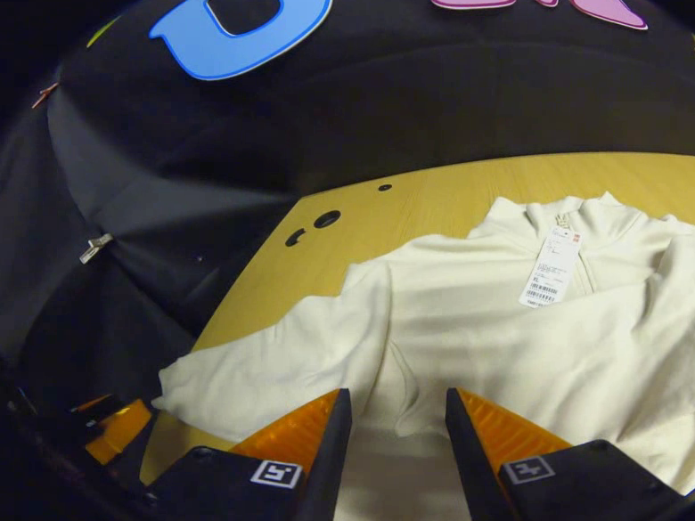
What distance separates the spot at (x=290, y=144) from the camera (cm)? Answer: 49.8 centimeters.
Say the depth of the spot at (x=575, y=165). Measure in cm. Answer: 36.1 centimeters.
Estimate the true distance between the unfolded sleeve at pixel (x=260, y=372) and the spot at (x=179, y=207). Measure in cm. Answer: 47.2 centimeters.
